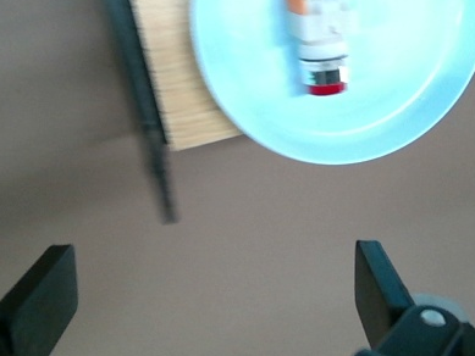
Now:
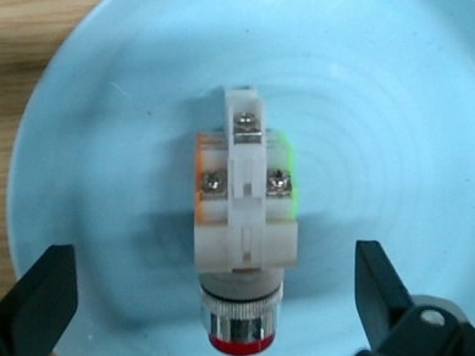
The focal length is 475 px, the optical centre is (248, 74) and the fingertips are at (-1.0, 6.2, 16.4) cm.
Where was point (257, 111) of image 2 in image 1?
out of view
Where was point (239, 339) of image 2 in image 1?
[330, 82]
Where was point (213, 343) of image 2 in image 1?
[311, 91]
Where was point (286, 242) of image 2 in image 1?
[352, 21]
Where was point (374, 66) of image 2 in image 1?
out of view
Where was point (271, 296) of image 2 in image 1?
[343, 58]
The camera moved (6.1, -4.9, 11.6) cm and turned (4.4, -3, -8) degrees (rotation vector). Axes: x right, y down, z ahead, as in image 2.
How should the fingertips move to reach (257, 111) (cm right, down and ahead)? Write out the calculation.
In image 1: out of view, so can't triangulate
Depth by eye ≈ 14.4 cm
Right of the camera = (x − centre x) × depth / focal length = (257 − 248) × 14.4 / 475 = 0.3 cm
Down from the camera = (y − centre y) × depth / focal length = (111 − 74) × 14.4 / 475 = 1.1 cm
From the fingertips = (right, down, depth) − fingertips = (0.3, 1.1, 14.4) − (-1.0, 6.2, 16.4) = (1.3, -5.1, -2.0) cm
Between the fingers? no
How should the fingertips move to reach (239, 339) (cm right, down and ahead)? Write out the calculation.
In image 1: (330, 82)
Lens distortion: small
Without the rotation = (330, 82) rotated by (-4.4, 3, 8) degrees = (352, 132)
Shift in y = 132 − 339 = -207 px
Pixels from centre = 132 − 74 = 58 px
Depth = (focal length × move down − pixels from centre × move ahead) / shift = (475 × (-4.9) − 58 × 11.6) / (-207) = (-2327.5 − 672.8) / (-207) = -3000.3 / (-207) = 14.5 cm
Right of the camera = (x − centre x) × depth / focal length = (239 − 248) × 14.5 / 475 = -0.3 cm
Down from the camera = (y − centre y) × depth / focal length = (339 − 74) × 14.5 / 475 = 8.1 cm
From the fingertips = (right, down, depth) − fingertips = (-0.3, 8.1, 14.5) − (-1.0, 6.2, 16.4) = (0.7, 1.9, -1.9) cm
Between the fingers? maybe
